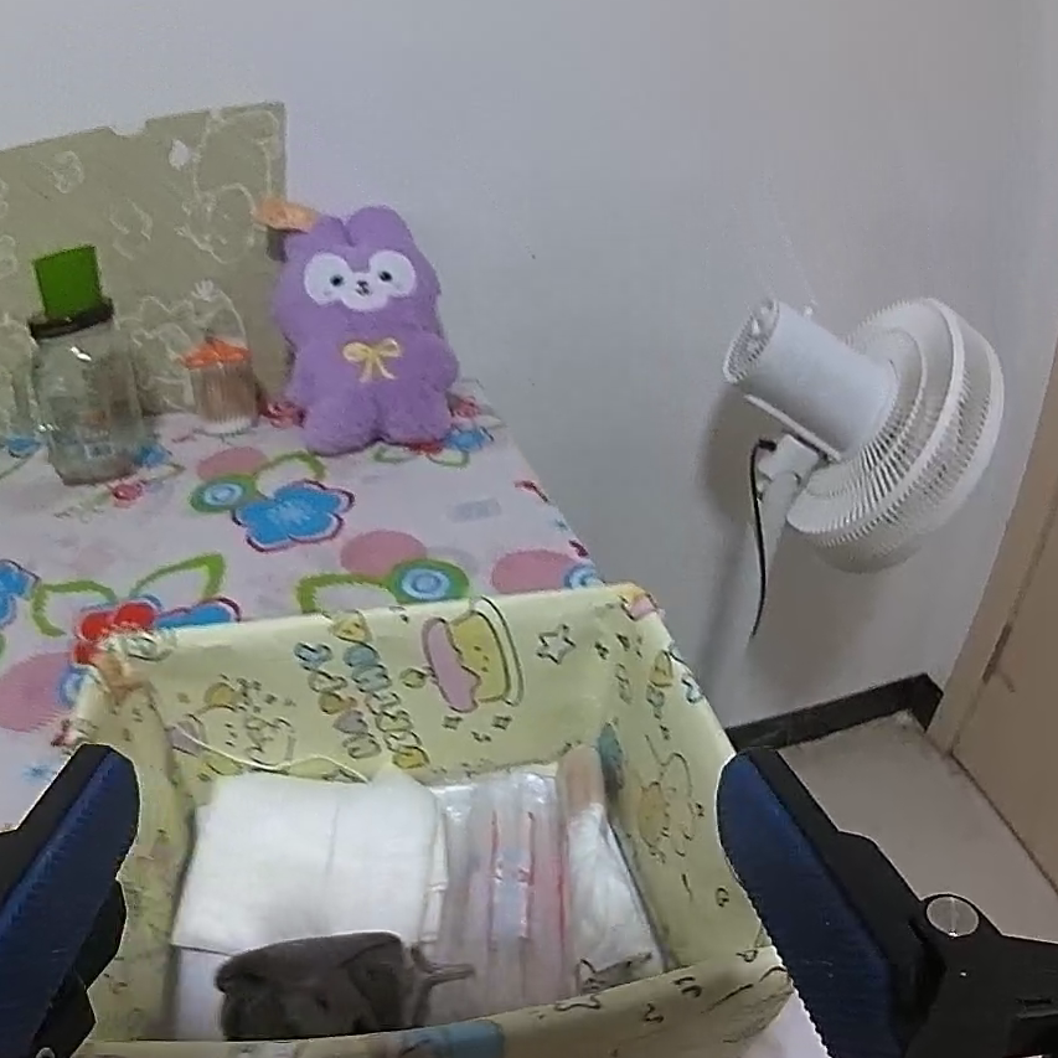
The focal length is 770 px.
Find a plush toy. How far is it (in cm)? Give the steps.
Pixel: (359, 289)
Edges: (290, 341), (438, 319)
Size in pixels = √((438 - 290)² + (341 - 319)²) = 150 px
Real size ≈ 12.4 cm
Depth = focal length × real size / size in pixels = 770 × 12.4 / 150 = 63.7 cm
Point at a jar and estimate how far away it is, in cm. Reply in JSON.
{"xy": [91, 418], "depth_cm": 55.8}
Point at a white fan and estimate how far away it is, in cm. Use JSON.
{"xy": [889, 413], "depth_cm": 61.4}
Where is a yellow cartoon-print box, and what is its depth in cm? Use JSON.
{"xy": [448, 687], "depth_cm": 27.3}
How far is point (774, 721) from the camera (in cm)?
115.6
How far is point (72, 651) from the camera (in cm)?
40.5
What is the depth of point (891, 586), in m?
1.04
